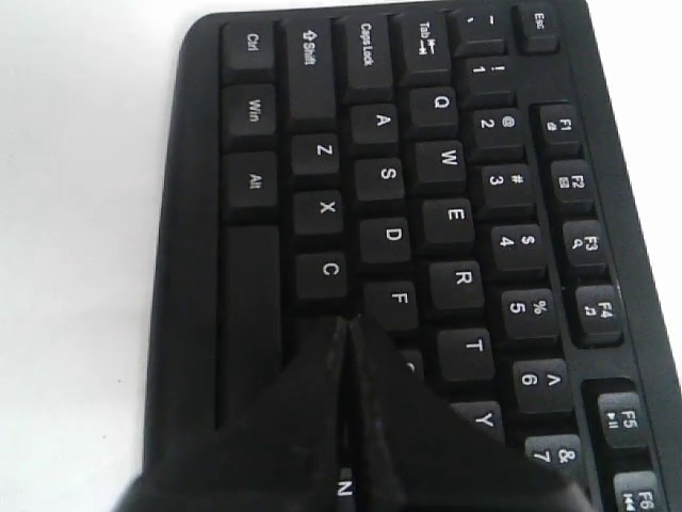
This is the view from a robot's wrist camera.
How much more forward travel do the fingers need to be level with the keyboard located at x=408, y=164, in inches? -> Around 2.3 inches forward.
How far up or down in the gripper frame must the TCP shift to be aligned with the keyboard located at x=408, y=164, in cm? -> Go 3.7 centimetres up.
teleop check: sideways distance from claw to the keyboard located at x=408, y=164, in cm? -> 2.0 centimetres to the right or so.
